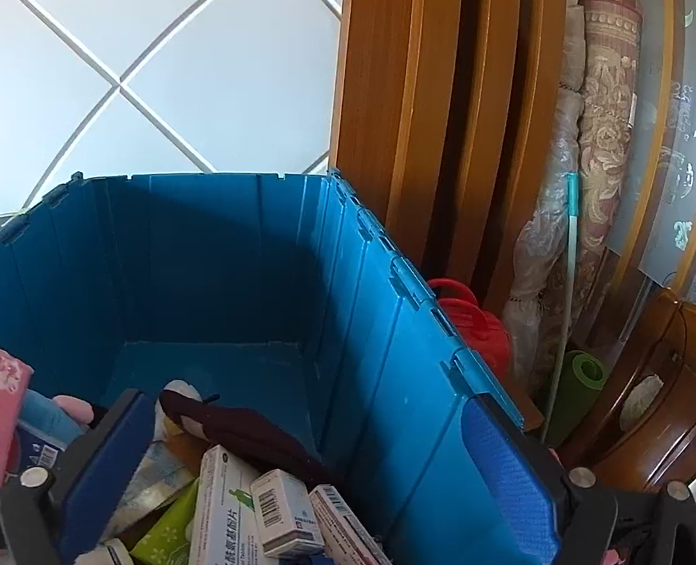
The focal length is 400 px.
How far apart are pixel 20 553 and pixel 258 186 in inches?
22.13

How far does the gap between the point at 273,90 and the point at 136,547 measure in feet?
2.546

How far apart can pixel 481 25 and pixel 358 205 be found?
1.737 ft

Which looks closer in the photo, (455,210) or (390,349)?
(390,349)

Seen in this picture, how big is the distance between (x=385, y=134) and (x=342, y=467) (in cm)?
58.8

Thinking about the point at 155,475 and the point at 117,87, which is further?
the point at 117,87

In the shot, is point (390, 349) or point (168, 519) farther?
point (390, 349)

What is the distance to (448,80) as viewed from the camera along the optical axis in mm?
651

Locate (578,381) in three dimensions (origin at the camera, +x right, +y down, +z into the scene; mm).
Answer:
(689, 287, 995)

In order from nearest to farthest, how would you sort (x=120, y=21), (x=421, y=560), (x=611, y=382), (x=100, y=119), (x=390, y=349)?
(x=421, y=560) < (x=390, y=349) < (x=120, y=21) < (x=100, y=119) < (x=611, y=382)

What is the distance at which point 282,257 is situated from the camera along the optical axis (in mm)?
614

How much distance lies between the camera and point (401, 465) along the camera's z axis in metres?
0.259

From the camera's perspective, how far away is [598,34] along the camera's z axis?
701 mm

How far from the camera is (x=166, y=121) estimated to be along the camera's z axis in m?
0.681

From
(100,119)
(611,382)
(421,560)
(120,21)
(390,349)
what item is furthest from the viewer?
(611,382)

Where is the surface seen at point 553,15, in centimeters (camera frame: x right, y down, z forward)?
(47.1, -57.7, 62.8)

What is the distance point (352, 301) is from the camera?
403mm

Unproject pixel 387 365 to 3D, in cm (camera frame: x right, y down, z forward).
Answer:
(3.2, 6.5, 30.7)

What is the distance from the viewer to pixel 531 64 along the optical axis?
2.255 feet

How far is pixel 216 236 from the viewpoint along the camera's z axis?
1.884ft

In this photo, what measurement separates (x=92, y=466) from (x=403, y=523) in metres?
0.238

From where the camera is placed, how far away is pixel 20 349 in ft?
0.959

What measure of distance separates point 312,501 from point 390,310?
0.160 meters
